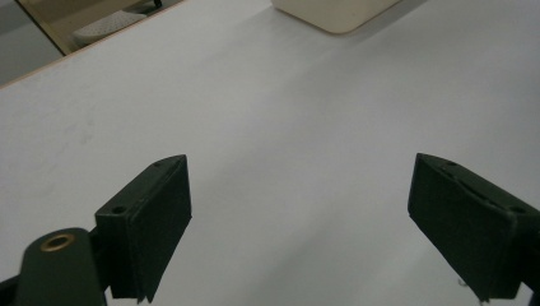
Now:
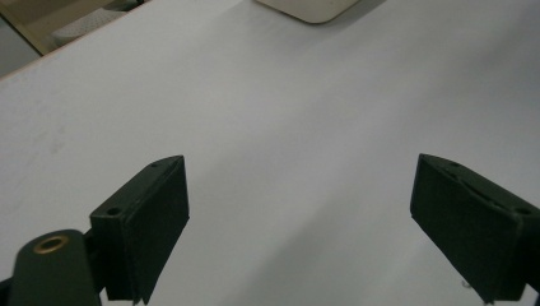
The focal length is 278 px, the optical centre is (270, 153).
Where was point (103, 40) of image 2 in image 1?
[131, 40]
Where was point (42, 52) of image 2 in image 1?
[64, 51]
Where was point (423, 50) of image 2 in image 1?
[440, 63]
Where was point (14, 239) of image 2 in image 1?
[46, 221]
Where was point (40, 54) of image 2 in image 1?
[61, 52]
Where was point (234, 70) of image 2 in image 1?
[257, 74]
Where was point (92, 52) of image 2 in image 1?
[120, 51]
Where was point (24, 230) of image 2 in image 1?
[55, 213]
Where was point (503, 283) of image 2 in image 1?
on the gripper
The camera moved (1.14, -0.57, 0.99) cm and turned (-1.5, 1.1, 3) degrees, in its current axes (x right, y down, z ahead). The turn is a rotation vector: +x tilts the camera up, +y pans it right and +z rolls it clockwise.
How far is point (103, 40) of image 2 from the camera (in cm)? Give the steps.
Same point in image 1: (131, 40)
Lens distortion: small
With the camera's turn undone = (131, 40) rotated by (1.5, -1.1, -3) degrees = (117, 38)
Disparity in x = 117 - 103 = 14 px
Pixels from centre = 117 - 270 = -153 px
Depth = (focal length · move right - pixels from centre · move ahead) / disparity = (278 · 1.14 - (-153) · 0.99) / 14 = (316.92 - (-151.47)) / 14 = 468.39 / 14 = 33.5 cm
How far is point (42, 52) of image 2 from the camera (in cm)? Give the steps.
Same point in image 1: (64, 51)
Lens distortion: small
With the camera's turn undone = (64, 51) rotated by (1.5, -1.1, -3) degrees = (48, 52)
Disparity in x = 48 - 42 = 6 px, too small to triangulate
Depth ≈ 110.5 cm
